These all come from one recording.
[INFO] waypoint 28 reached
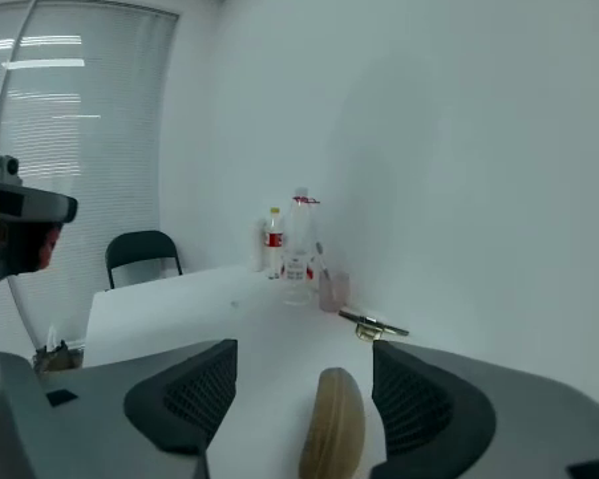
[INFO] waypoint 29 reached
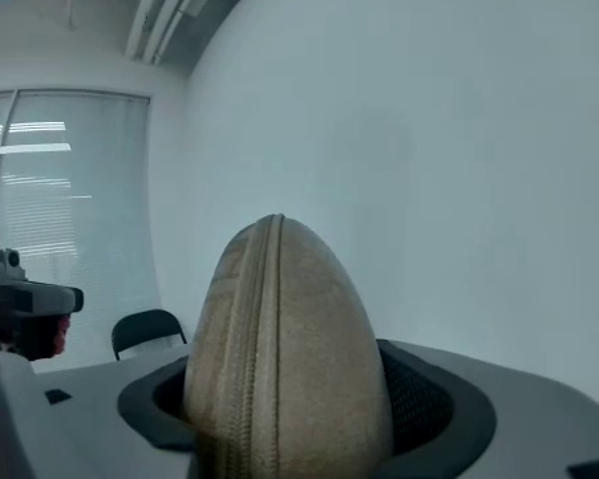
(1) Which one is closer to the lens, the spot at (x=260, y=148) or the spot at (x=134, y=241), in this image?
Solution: The spot at (x=260, y=148), I think.
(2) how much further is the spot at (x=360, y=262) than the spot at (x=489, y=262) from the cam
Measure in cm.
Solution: About 18.0 cm further away.
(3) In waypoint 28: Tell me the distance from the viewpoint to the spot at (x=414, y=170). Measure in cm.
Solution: Around 35.8 cm.
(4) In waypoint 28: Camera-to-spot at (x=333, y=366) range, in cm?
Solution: Approximately 33.7 cm.
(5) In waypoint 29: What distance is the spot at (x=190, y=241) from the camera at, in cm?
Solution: 115.6 cm or so.
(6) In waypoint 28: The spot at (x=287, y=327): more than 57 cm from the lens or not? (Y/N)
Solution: N
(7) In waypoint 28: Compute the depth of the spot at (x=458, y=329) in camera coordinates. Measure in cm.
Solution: Looks like 32.2 cm.
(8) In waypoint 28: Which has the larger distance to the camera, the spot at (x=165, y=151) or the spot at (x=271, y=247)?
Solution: The spot at (x=165, y=151) sits farther back.
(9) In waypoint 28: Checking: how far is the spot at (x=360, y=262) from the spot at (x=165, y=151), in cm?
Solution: Looks like 137.0 cm.
